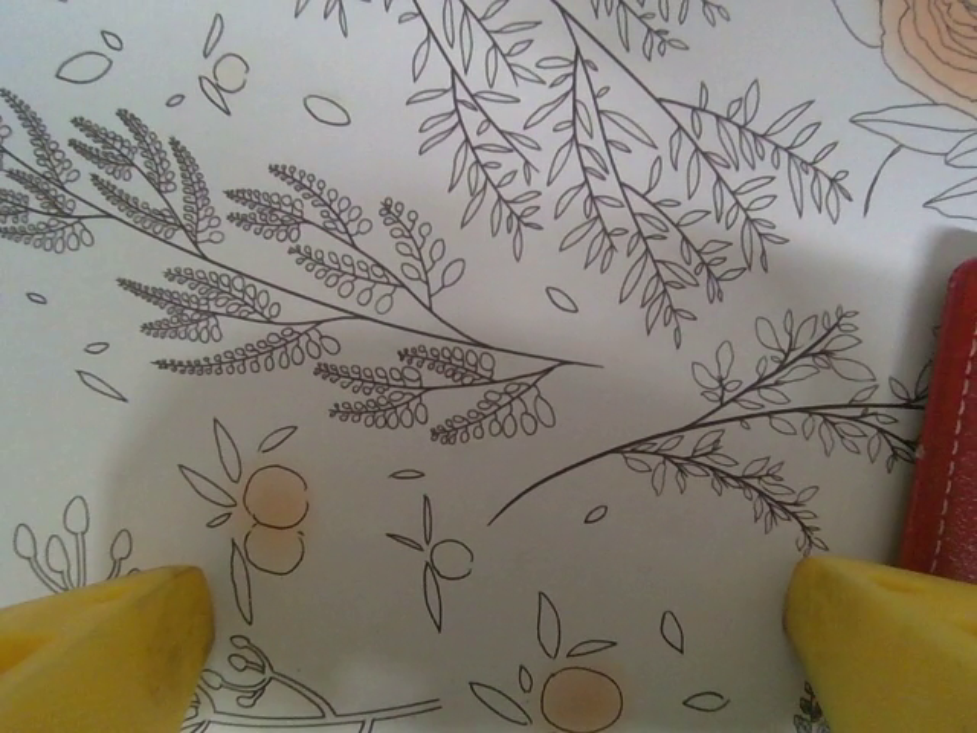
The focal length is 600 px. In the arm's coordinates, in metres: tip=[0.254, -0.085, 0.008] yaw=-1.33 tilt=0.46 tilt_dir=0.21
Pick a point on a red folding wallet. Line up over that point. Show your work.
Red folding wallet: pixel (941, 523)
Where the gripper would land: (505, 585)
Gap right in the picture ≈ 0.064 m
Gap up in the picture ≈ 0.010 m
Picture right, in the arm's axes = (cos(yaw), sin(yaw)) = (cos(-1.33), sin(-1.33)) = (0.238, -0.971)
Picture up, in the arm's axes = (-sin(yaw), cos(yaw)) = (0.971, 0.238)
Move = gap right × picture right + gap up × picture up = 0.064 × (0.238, -0.971) + 0.010 × (0.971, 0.238) = (0.025, -0.060) m
New position = tip + move = (0.254, -0.085) + (0.025, -0.060) = (0.279, -0.145) m
Length of the move = √(0.025² + (-0.060)²) = 0.065 m
Lined up before moving (within 0.02 m)? 0.065 ≥ 0.02, so no
